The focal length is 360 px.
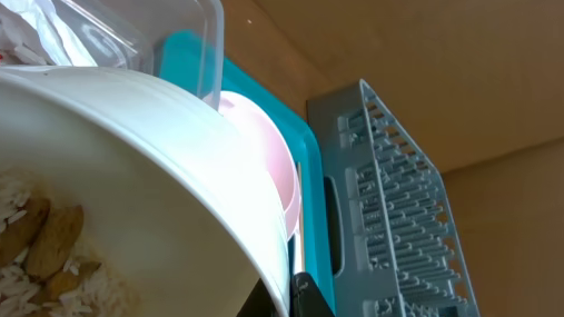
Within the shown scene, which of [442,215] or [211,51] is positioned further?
[442,215]

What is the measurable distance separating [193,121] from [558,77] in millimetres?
958

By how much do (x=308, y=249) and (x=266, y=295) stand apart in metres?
0.420

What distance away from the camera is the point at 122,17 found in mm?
329

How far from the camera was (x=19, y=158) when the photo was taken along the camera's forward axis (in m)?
0.110

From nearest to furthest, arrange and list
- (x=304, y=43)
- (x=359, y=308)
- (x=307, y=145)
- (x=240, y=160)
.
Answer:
(x=240, y=160) → (x=359, y=308) → (x=307, y=145) → (x=304, y=43)

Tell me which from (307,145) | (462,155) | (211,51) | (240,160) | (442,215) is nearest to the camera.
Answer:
(240,160)

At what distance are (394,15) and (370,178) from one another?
0.311m

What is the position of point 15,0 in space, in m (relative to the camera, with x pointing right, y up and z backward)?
(-0.144, 0.085, -0.195)

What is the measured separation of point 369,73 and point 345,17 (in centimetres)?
16.3

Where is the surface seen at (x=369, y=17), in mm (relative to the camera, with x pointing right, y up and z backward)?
(156, 250, -637)

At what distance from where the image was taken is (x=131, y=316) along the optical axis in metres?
0.128

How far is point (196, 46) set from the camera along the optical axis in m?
0.420

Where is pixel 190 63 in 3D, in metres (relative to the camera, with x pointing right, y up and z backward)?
(-0.103, 0.106, -0.408)

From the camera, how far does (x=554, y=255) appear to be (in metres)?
0.939

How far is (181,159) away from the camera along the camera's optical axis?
74mm

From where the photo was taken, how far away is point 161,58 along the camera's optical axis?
0.357m

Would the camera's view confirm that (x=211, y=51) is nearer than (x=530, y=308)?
Yes

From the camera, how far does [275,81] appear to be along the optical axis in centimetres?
57.2

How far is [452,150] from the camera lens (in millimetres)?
1051

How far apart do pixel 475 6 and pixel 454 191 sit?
2.214 ft

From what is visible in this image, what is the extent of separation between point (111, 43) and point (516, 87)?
2.777ft

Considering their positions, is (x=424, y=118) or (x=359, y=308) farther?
(x=424, y=118)
